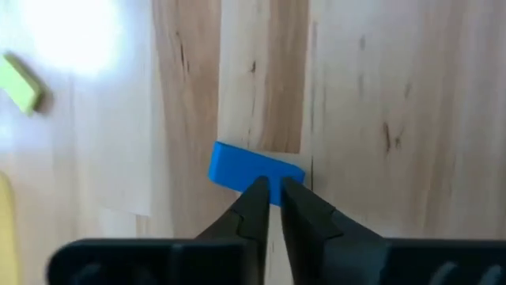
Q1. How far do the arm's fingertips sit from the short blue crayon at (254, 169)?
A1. 0.7 in

